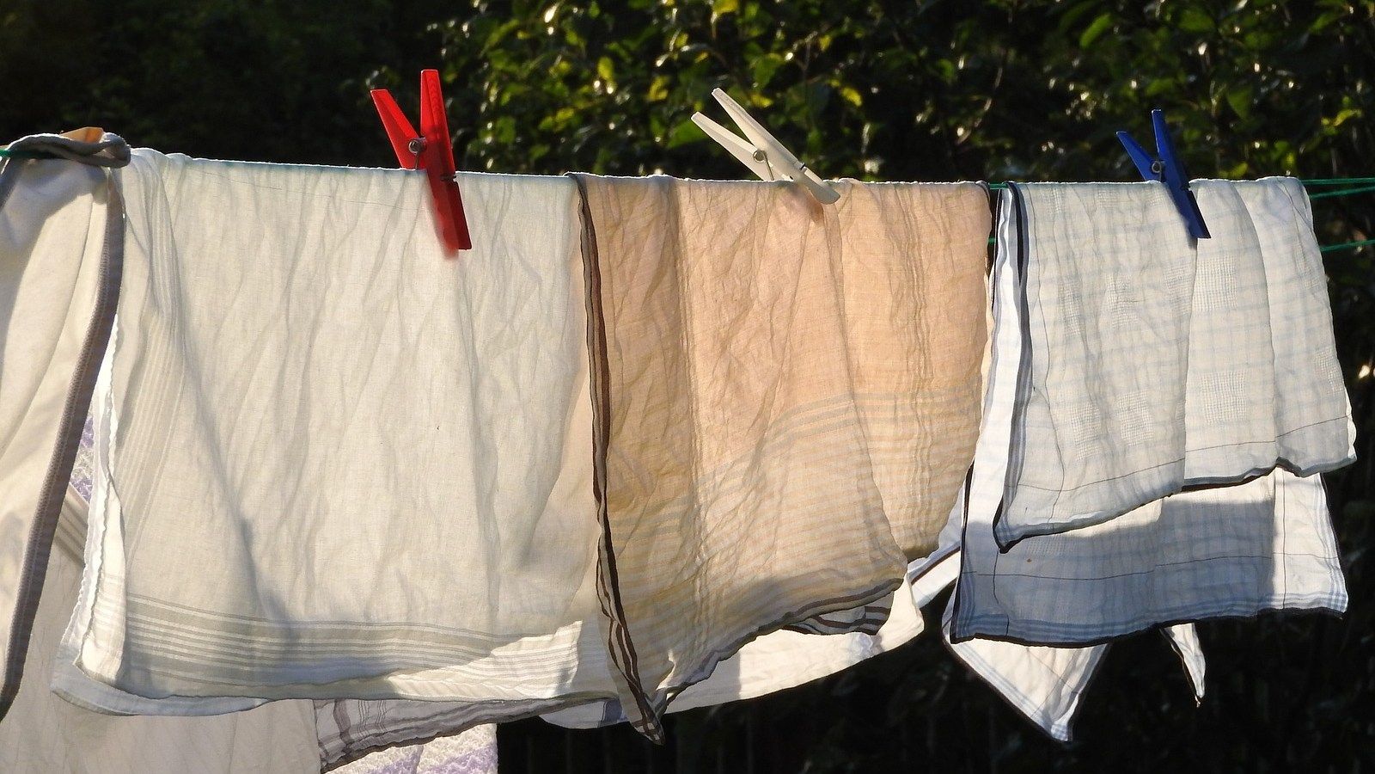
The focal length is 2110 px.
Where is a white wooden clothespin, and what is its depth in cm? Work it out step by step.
Position in the image: (762, 150)
Endpoints: (693, 113), (835, 201)
Size in pixels = √((835 - 693)² + (201 - 113)²) = 167 px
True size ≈ 7.2 cm
Depth = focal length × true size / size in pixels = 2110 × 7.2 / 167 = 91.0 cm
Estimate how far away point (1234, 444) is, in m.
1.022
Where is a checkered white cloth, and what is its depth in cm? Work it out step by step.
Position in the image: (1150, 536)
Endpoints: (976, 462), (1344, 594)
Size in pixels = √((1344 - 976)² + (594 - 462)²) = 391 px
True size ≈ 19.2 cm
Depth = focal length × true size / size in pixels = 2110 × 19.2 / 391 = 103.6 cm
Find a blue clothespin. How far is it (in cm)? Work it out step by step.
Position in the image: (1166, 172)
Endpoints: (1151, 110), (1205, 238)
Size in pixels = √((1205 - 1151)² + (238 - 110)²) = 139 px
True size ≈ 6.7 cm
Depth = focal length × true size / size in pixels = 2110 × 6.7 / 139 = 101.7 cm
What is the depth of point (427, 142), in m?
0.819
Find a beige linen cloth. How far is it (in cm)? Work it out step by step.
Position in the image: (773, 407)
Endpoints: (657, 733), (847, 183)
Size in pixels = √((847 - 657)² + (733 - 183)²) = 582 px
True size ≈ 25.0 cm
Depth = focal length × true size / size in pixels = 2110 × 25.0 / 582 = 90.6 cm
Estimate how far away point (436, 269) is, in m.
0.832
